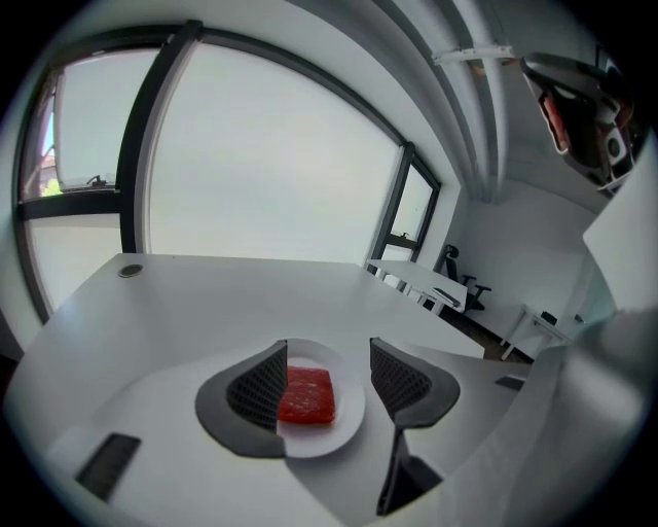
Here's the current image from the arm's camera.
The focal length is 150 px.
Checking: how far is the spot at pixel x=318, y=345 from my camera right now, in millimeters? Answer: 219mm from the camera.
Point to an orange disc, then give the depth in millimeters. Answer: I can't spot any orange disc.
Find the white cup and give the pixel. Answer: This photo doesn't show any white cup.
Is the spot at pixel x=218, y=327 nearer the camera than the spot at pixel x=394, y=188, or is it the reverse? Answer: Closer: the spot at pixel x=218, y=327
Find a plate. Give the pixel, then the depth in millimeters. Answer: x=352, y=402, 141mm
